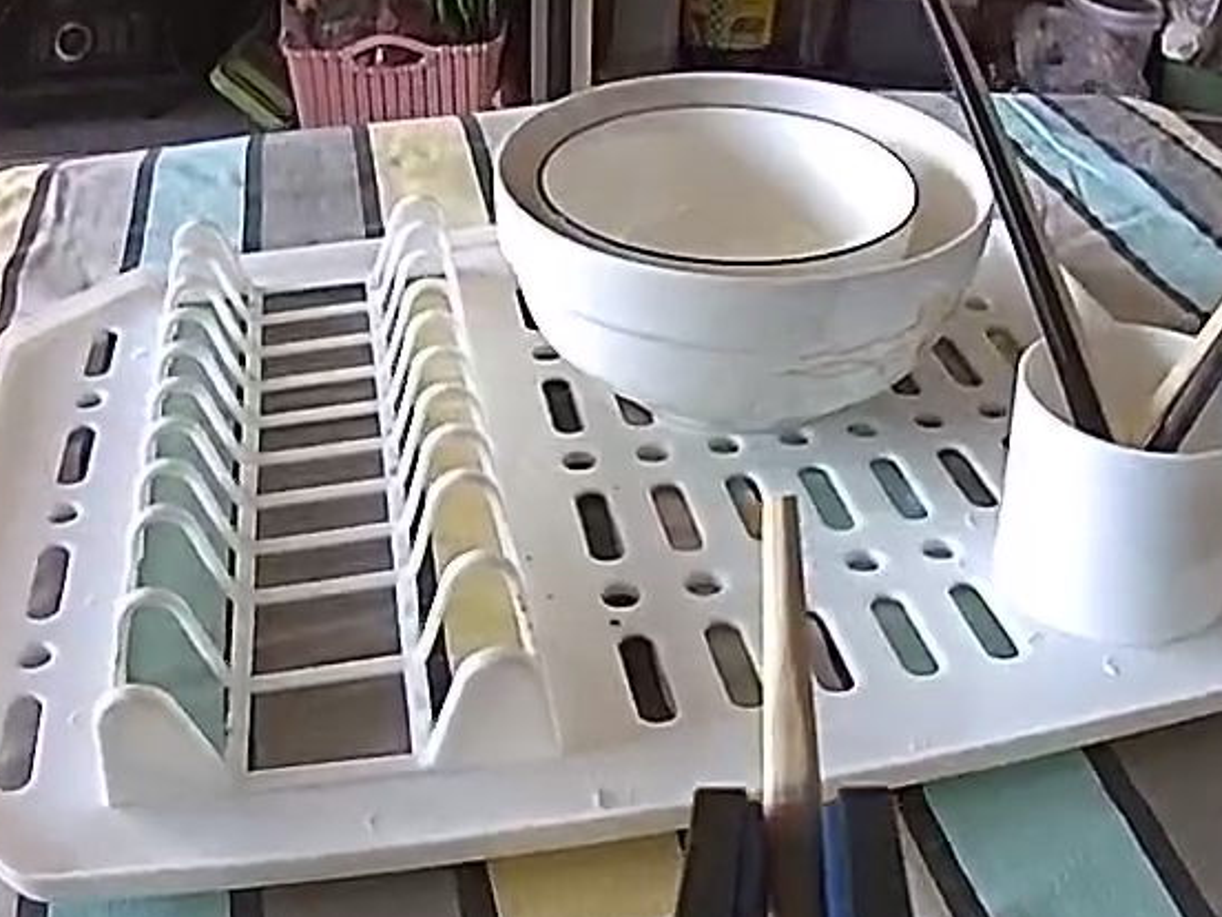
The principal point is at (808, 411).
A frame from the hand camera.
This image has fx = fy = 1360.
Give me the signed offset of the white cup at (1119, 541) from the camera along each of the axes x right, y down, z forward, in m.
(0.079, 0.016, 0.334)

